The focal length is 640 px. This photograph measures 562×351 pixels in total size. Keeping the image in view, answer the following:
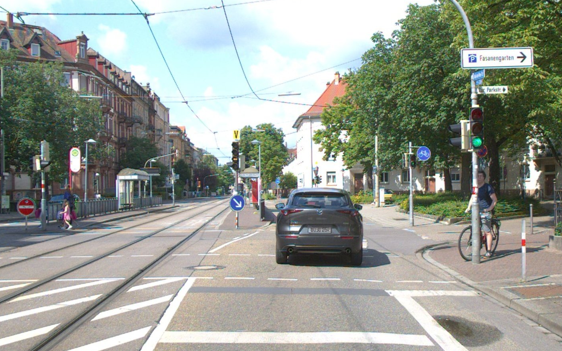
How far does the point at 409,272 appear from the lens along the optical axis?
11813 millimetres

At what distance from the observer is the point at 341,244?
12.3m

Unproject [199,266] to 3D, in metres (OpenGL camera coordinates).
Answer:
(-1.60, -1.70, -12.67)

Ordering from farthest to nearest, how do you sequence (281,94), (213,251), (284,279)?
(281,94), (213,251), (284,279)

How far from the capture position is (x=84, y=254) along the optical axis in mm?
15525

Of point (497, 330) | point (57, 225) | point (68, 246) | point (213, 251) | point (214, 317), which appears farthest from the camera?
point (57, 225)

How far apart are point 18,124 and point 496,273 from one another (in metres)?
40.0

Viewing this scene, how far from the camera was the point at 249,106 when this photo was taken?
2579cm

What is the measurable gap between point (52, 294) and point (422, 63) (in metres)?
23.8

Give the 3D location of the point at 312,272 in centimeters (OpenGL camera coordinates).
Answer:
(58, -169, -1179)

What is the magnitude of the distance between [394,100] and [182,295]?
26.0 metres

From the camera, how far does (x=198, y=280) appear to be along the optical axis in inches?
421

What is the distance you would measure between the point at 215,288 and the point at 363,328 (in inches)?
124

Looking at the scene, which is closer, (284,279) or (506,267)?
(284,279)

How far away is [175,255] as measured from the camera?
14824mm

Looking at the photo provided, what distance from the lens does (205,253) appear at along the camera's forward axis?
15.1 m

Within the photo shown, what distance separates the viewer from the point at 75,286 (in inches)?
401

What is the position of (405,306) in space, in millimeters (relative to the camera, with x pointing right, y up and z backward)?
(1661, -1666, -8467)

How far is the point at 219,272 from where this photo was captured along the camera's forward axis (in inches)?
459

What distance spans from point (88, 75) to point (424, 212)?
5698cm

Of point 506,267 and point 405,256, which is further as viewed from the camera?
point 405,256

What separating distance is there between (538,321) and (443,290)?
7.33 feet

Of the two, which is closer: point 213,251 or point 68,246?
point 213,251
